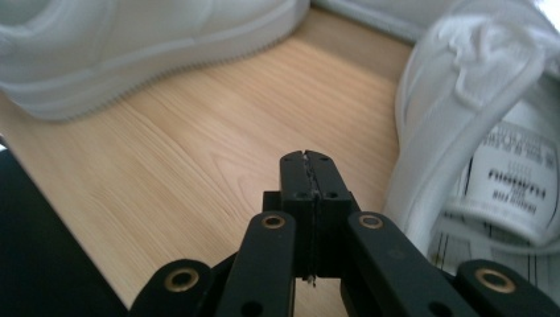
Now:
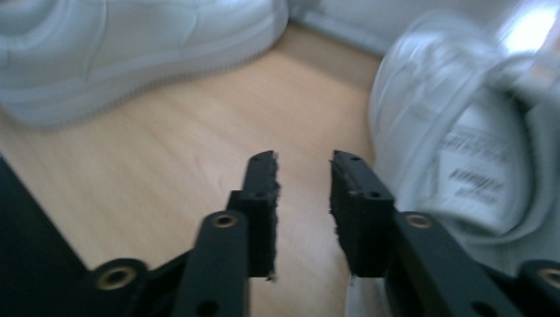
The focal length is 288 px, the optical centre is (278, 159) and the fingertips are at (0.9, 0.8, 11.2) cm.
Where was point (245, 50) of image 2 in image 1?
[263, 37]
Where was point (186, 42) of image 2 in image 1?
[201, 29]
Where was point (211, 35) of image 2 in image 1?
[227, 20]
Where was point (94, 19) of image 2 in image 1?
[101, 5]
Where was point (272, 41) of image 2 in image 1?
[293, 27]
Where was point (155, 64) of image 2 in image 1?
[166, 52]
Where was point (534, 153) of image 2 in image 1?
out of view
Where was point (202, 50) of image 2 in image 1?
[218, 38]
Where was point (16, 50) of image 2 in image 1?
[19, 40]
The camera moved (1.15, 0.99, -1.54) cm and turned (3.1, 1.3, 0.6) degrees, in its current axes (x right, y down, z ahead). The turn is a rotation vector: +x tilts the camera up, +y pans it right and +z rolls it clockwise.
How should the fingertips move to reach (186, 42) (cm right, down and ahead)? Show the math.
Same point in image 1: (201, 29)
Lens distortion: small
Without the rotation = (201, 29) rotated by (-3.1, -1.3, -0.6) degrees = (195, 47)
Disparity in x = 195 - 186 = 9 px, too small to triangulate
Depth by eye ≈ 25.7 cm
Right of the camera = (x - centre x) × depth / focal length = (186 - 278) × 25.7 / 288 = -8.2 cm
Down from the camera = (y - centre y) × depth / focal length = (42 - 159) × 25.7 / 288 = -10.4 cm
Offset = (right, down, depth) - fingertips = (-8.2, -10.4, 25.7) - (0.9, 0.8, 11.2) = (-9.1, -11.2, 14.5) cm
Between the fingers? no
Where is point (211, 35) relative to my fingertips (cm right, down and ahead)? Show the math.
Same point in image 1: (227, 20)
Lens distortion: small
Without the rotation = (227, 20) rotated by (-3.1, -1.3, -0.6) degrees = (220, 39)
Disparity in x = 220 - 211 = 9 px, too small to triangulate
Depth by eye ≈ 26.1 cm
Right of the camera ≈ -6.1 cm
Down from the camera ≈ -11.4 cm
Offset = (right, down, depth) - fingertips = (-6.1, -11.4, 26.1) - (0.9, 0.8, 11.2) = (-7.0, -12.2, 14.9) cm
Between the fingers? no
